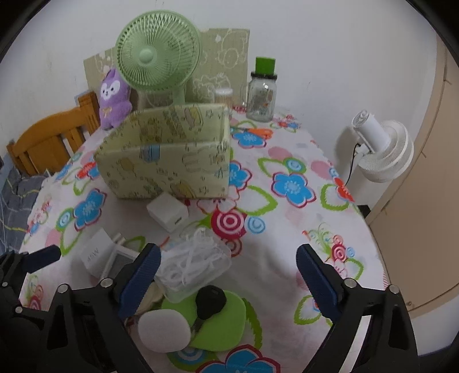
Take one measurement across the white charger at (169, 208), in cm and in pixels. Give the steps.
True size ≈ 4.1 cm
Opposite edges: (157, 222), (178, 200)
Apparent size = √((178 − 157)² + (222 − 200)²) = 30 px
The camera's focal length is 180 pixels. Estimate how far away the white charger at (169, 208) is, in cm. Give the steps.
Distance = focal length × true size / apparent size = 180 × 4.1 / 30 = 24.6 cm
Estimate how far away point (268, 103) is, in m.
0.417
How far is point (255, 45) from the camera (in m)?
0.401
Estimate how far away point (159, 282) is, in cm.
17.1
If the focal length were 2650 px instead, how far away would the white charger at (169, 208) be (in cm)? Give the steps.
Distance = focal length × true size / apparent size = 2650 × 4.1 / 30 = 362.2 cm
